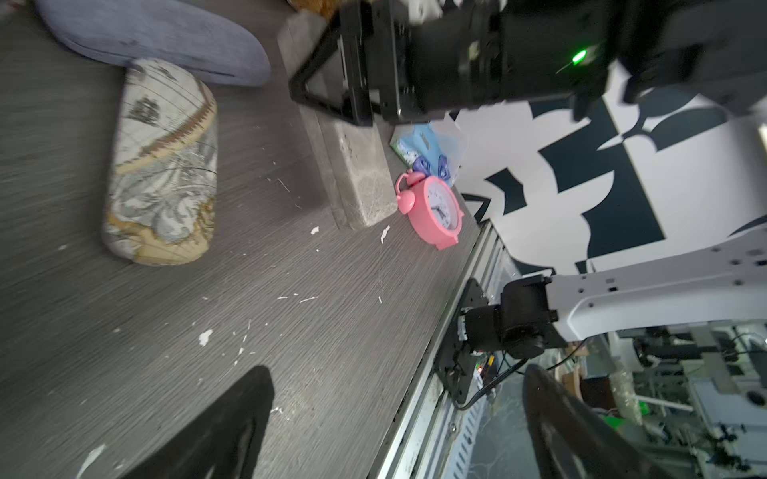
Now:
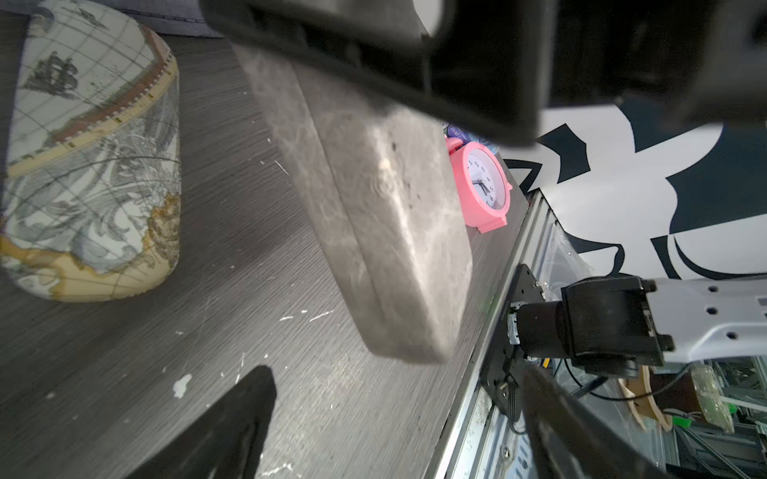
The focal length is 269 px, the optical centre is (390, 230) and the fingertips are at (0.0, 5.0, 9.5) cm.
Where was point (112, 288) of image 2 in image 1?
[171, 255]
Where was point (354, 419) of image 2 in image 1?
[331, 382]
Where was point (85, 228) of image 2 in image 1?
[160, 211]
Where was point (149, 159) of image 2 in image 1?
[199, 170]
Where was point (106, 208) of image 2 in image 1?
[173, 199]
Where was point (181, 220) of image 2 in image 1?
[215, 214]
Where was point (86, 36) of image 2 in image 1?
[164, 85]
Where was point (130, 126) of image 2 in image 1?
[189, 146]
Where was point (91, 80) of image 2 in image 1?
[167, 114]
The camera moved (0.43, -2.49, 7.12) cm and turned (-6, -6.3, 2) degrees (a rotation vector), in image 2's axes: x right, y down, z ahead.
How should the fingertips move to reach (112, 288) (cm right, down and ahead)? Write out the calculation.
In image 1: (171, 255)
Lens distortion: small
With the camera's turn undone = (171, 255) rotated by (6, 6.3, -2) degrees = (218, 232)
Parallax in x = 218 − 112 = 106 px
Pixels from centre = 218 − 390 = -172 px
Depth = (focal length × move right − pixels from centre × move ahead) / parallax = (269 × 0.43 − (-172) × 7.12) / 106 = (115.67 − (-1224.64)) / 106 = 1340.31 / 106 = 12.6 cm
Right of the camera = (x − centre x) × depth / focal length = (112 − 390) × 12.6 / 269 = -13.0 cm
Down from the camera = (y − centre y) × depth / focal length = (288 − 230) × 12.6 / 269 = 2.7 cm
From the fingertips = (right, down, depth) − fingertips = (-13.0, 2.7, 12.6) − (0.0, 5.0, 9.5) = (-13.0, -2.3, 3.1) cm
Between the fingers? no
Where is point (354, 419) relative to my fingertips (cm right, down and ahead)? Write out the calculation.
In image 1: (331, 382)
Lens distortion: small
With the camera's turn undone = (331, 382) rotated by (6, 6.3, -2) degrees = (368, 346)
Parallax in y = 346 − 419 = -73 px
Pixels from centre = 346 − 230 = 116 px
Depth = (focal length × move down − pixels from centre × move ahead) / parallax = (269 × (-2.49) − 116 × 7.12) / (-73) = (-669.81 − 825.92) / (-73) = -1495.73 / (-73) = 20.5 cm
Right of the camera ≈ -2.8 cm
Down from the camera ≈ 13.5 cm
From the fingertips = (right, down, depth) − fingertips = (-2.8, 13.5, 20.5) − (0.0, 5.0, 9.5) = (-2.8, 8.5, 11.0) cm
Between the fingers? no
